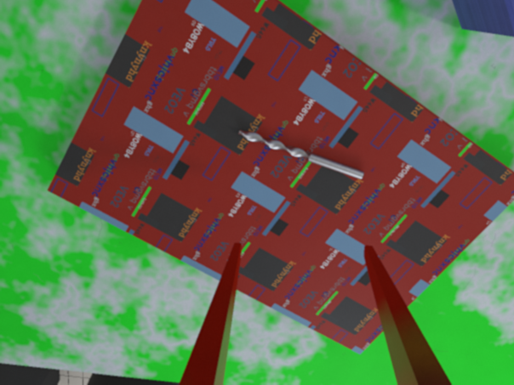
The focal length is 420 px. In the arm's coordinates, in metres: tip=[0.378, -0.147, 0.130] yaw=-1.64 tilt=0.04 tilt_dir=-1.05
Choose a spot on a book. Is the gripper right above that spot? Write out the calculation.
Book: pixel (259, 195)
Where the gripper would land: (295, 194)
Gap right in the picture: about -0.018 m
Gap up in the picture: about -0.001 m
Picture right, in the arm's axes = (cos(yaw), sin(yaw)) = (cos(-1.64), sin(-1.64)) = (-0.069, -0.998)
Picture up, in the arm's axes = (-sin(yaw), cos(yaw)) = (0.998, -0.069)
Move = gap right * picture right + gap up * picture up = -0.018 * (-0.069, -0.998) + (-0.001) * (0.998, -0.069) = (0.000, 0.018) m
Goal = tip + move = (0.378, -0.147) + (0.000, 0.018) = (0.378, -0.129) m
Length of the move = sqrt(0.000^2 + 0.018^2) = 0.018 m
Lined up (within 0.02 m)? 0.018 < 0.02, so yes
